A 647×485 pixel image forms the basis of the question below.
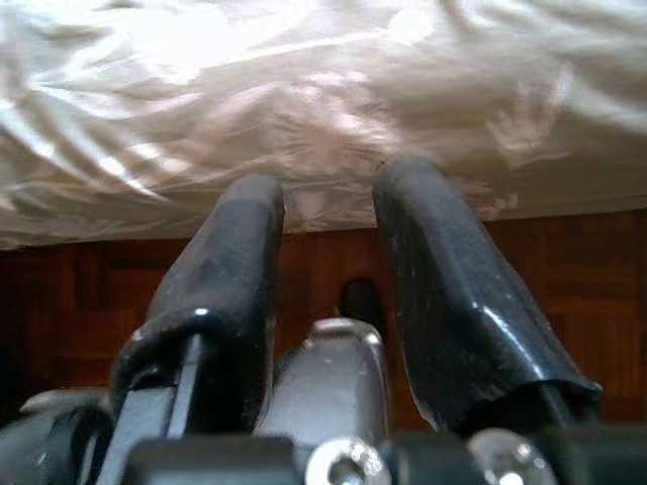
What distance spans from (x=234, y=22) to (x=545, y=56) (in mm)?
194

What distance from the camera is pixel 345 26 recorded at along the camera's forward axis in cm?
25.1

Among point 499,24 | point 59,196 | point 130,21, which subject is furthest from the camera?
point 59,196

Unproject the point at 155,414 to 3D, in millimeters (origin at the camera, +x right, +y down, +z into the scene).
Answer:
(-26, 28, 64)

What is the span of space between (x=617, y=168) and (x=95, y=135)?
0.377 metres

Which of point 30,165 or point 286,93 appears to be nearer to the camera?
point 286,93

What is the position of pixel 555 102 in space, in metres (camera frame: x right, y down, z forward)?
(0.145, -0.084, 0.246)

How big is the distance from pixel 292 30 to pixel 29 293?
0.910m

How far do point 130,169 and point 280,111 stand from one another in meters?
0.127

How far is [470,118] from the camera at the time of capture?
0.257 m

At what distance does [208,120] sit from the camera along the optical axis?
27.9cm

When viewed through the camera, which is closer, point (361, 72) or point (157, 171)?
point (361, 72)

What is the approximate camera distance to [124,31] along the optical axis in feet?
0.900

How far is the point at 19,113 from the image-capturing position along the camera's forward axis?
291 mm

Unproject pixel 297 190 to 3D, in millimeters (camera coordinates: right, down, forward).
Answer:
(-17, -38, 317)

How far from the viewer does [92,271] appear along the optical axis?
2.777ft

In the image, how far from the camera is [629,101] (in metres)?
0.241

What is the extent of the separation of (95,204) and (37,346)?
74.4cm

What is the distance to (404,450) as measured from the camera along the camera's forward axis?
0.170 ft

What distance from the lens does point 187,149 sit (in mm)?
292

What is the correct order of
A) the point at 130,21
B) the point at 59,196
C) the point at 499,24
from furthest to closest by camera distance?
the point at 59,196 > the point at 130,21 > the point at 499,24

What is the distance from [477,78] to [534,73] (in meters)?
0.033

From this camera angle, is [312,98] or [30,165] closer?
[312,98]
